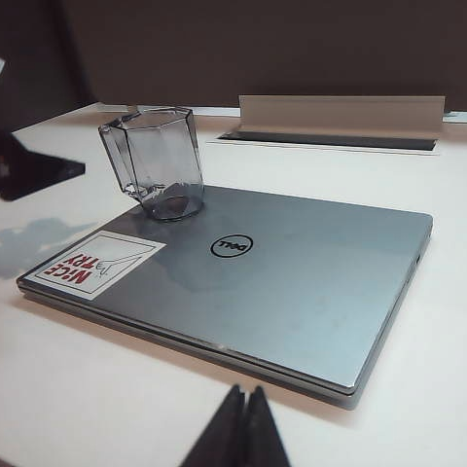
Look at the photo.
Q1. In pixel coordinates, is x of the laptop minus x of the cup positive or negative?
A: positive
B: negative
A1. A

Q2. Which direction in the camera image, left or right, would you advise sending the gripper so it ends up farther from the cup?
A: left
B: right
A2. B

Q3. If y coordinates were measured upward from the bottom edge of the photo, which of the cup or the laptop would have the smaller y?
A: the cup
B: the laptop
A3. B

